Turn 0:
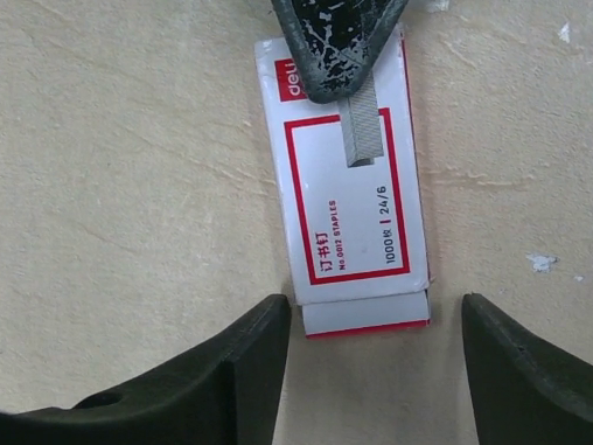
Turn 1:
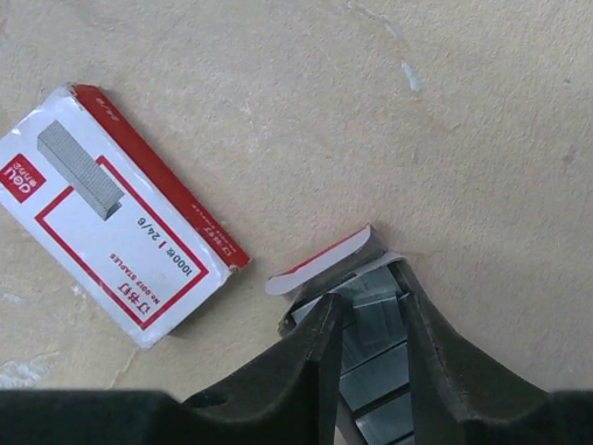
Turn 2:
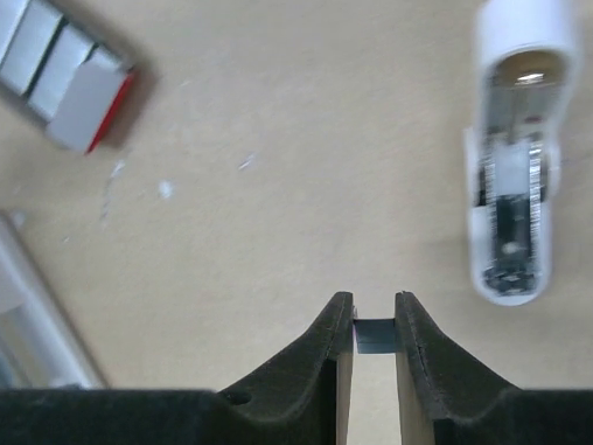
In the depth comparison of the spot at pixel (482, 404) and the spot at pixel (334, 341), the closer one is the spot at pixel (482, 404).
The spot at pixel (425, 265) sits 189 mm from the camera.
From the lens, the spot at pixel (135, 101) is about 209 mm away.
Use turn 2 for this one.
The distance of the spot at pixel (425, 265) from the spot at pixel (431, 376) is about 111 mm.
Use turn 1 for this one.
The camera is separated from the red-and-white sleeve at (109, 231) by 150 mm.
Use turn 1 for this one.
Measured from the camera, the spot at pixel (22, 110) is 166 mm away.
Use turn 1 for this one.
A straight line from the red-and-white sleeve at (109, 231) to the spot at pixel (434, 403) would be 106 mm long.
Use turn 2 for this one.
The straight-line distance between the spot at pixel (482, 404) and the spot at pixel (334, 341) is 41 mm.
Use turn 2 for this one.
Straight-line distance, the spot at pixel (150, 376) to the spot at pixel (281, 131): 127 mm.
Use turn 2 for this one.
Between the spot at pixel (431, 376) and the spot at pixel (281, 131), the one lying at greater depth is the spot at pixel (281, 131).
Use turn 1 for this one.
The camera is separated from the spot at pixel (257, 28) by 152 mm.
